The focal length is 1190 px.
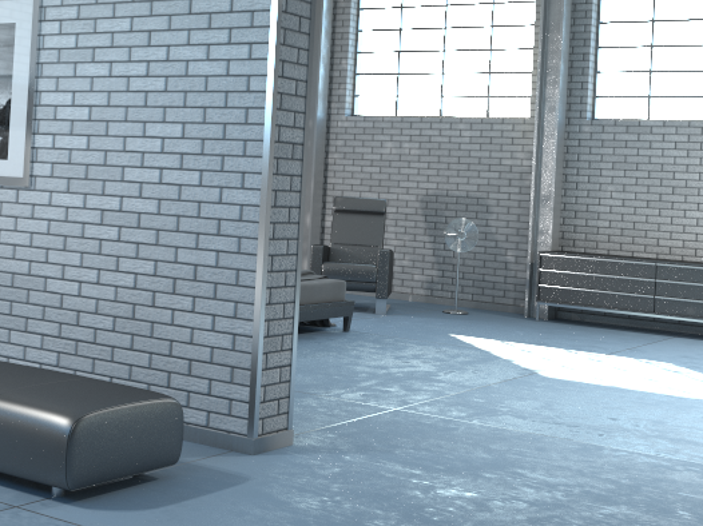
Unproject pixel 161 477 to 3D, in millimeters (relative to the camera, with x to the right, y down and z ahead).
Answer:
(-756, 847, 4724)

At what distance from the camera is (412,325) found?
35.2ft

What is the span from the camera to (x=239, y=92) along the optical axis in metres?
5.22

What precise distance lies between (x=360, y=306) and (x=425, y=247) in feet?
4.13

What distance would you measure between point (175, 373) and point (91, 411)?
3.84 ft

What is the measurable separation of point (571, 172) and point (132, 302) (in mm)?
7381

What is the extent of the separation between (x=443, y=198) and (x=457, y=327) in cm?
243

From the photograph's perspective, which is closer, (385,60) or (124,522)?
(124,522)

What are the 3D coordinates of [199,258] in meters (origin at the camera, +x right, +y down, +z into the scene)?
(-0.69, -0.02, 5.35)

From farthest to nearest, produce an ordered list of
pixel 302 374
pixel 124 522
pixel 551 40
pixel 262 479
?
pixel 551 40
pixel 302 374
pixel 262 479
pixel 124 522

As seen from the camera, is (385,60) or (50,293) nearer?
(50,293)

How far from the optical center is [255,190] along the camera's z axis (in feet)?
17.0

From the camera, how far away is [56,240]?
5.81m

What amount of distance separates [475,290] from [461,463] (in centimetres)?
737

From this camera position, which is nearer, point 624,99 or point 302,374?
point 302,374

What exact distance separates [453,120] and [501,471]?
25.8ft

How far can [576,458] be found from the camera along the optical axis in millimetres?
5659

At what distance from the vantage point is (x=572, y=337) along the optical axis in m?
10.6

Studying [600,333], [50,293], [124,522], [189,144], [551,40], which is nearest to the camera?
[124,522]

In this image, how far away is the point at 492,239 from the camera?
41.2ft

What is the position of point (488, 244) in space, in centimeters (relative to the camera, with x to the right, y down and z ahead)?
(142, -20, 1257)

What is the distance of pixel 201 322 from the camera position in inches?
211

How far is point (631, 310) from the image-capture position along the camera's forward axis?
444 inches
